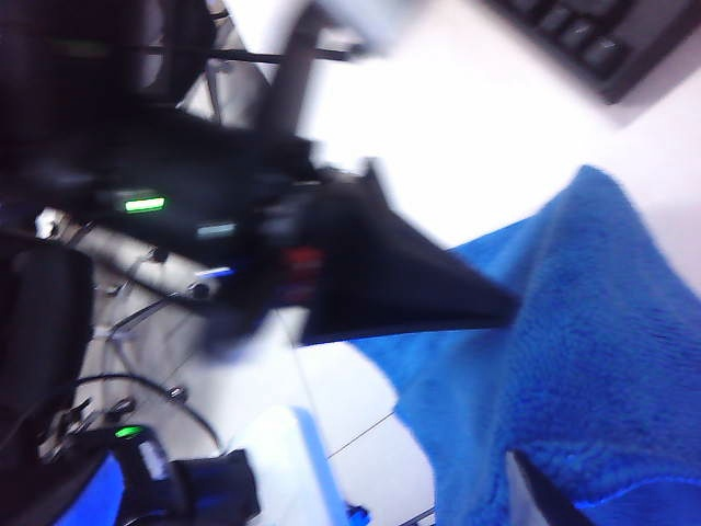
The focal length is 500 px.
Could you tell me how far to the left or right the black keyboard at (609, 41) is from the fingers (cm)? right: 13.9
Up or down in the image to point at the black keyboard? up
